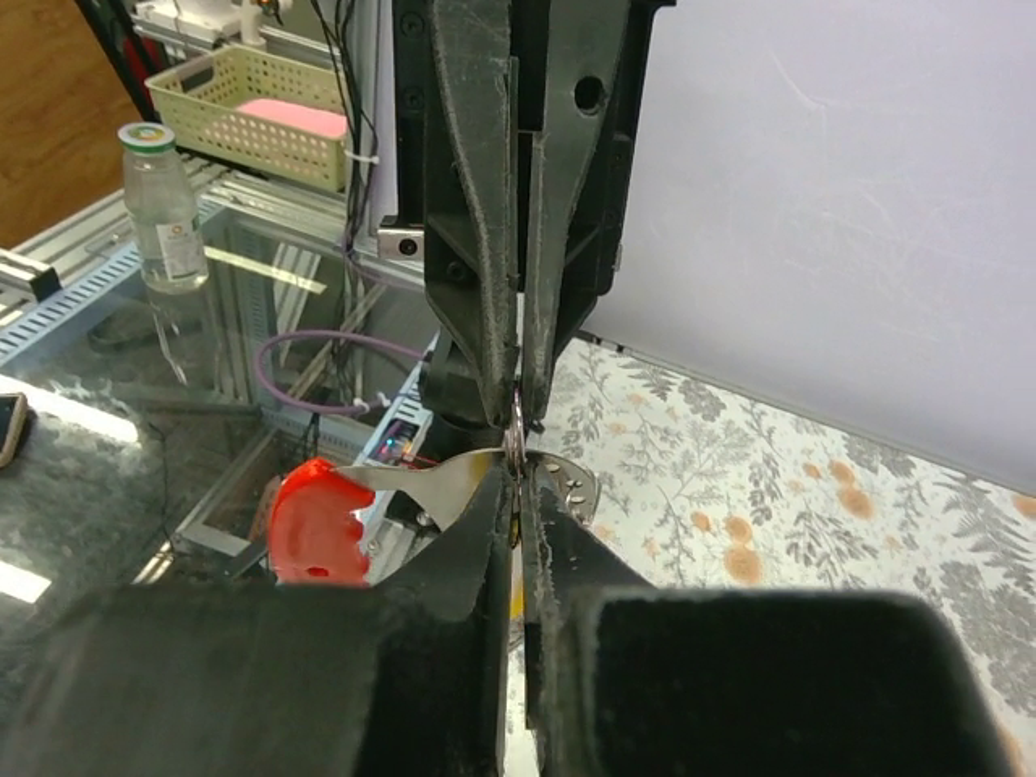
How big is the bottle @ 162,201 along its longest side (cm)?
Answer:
Roughly 17.2 centimetres at its longest.
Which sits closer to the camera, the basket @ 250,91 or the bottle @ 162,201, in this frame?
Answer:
The closer one is the bottle.
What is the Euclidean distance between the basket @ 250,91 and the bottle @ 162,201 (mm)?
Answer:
About 550 millimetres.
